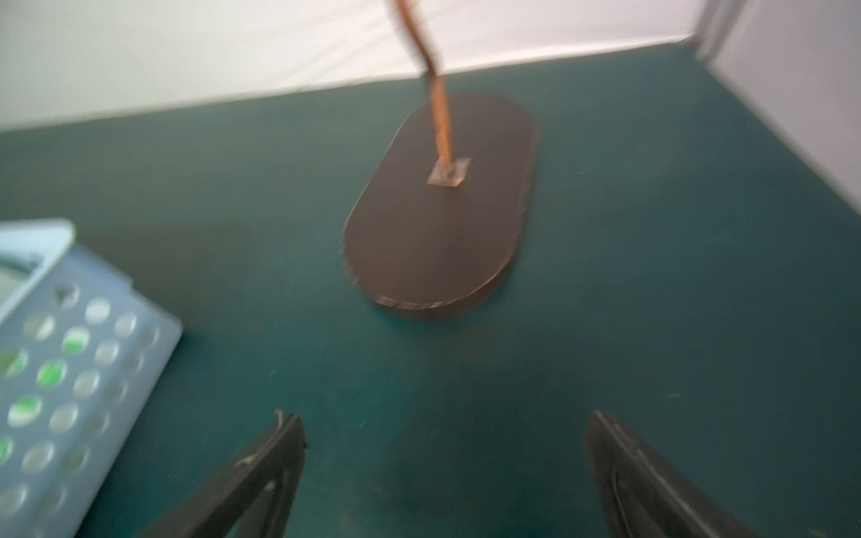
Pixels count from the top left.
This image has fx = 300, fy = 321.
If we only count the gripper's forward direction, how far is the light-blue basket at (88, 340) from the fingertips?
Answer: 5 centimeters.
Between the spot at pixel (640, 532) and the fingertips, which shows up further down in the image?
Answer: The spot at pixel (640, 532).
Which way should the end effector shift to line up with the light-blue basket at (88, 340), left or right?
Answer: Left.
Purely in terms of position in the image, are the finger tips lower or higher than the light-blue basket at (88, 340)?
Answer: Lower.
